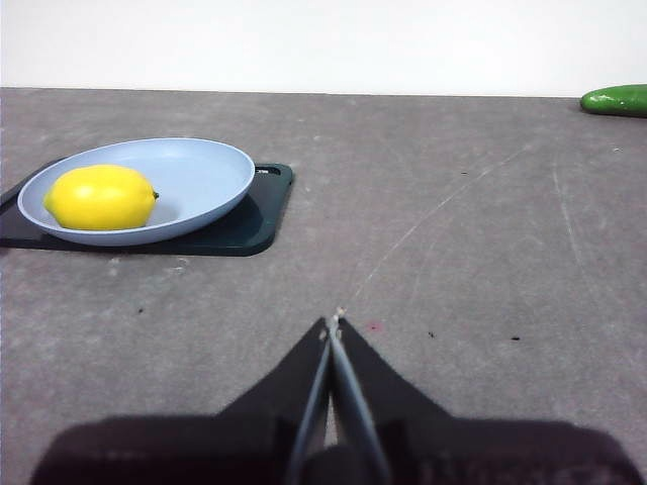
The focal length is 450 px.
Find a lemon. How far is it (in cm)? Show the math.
Location: (100, 197)
Edges: (100, 165), (100, 230)
Size in the image = 230 − 165 = 65 px
Physical size ≈ 5.1 cm
Depth = focal length × physical size / size in the image = 450 × 5.1 / 65 = 35.3 cm
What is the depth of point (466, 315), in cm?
30.6
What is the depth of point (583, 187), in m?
0.457
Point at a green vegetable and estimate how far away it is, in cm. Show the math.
Location: (616, 100)
Edges: (613, 86), (613, 115)
Size in the image = 115 − 86 = 29 px
Physical size ≈ 4.0 cm
Depth = focal length × physical size / size in the image = 450 × 4.0 / 29 = 62.1 cm
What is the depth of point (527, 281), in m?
0.335
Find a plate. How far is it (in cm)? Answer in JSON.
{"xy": [207, 174], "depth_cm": 45.9}
